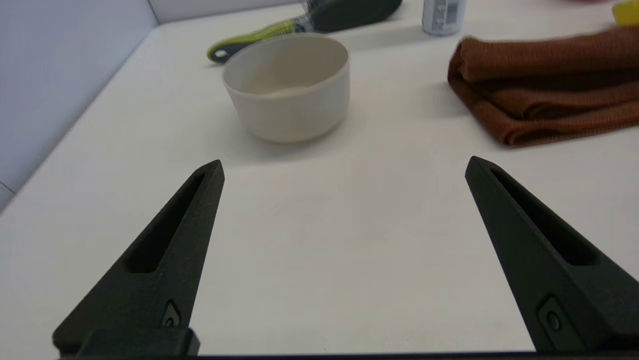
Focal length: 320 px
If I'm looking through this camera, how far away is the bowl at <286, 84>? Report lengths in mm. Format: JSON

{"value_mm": 346}

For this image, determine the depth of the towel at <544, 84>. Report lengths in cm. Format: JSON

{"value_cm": 27.1}

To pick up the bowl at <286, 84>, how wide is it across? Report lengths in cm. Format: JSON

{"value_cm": 10.0}

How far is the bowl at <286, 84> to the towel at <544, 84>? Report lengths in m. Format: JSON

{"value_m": 0.241}

